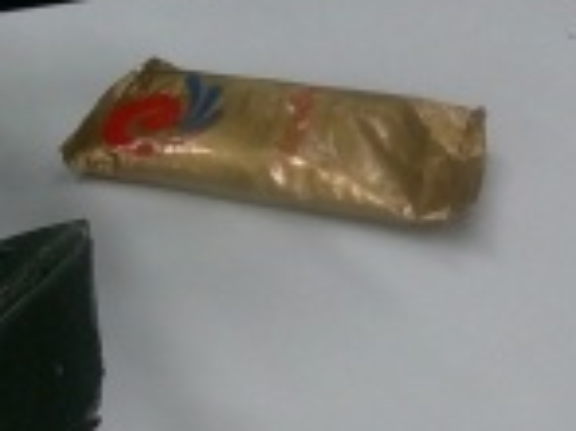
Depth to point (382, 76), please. 52 cm.
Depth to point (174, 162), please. 40 cm.
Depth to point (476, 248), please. 38 cm.
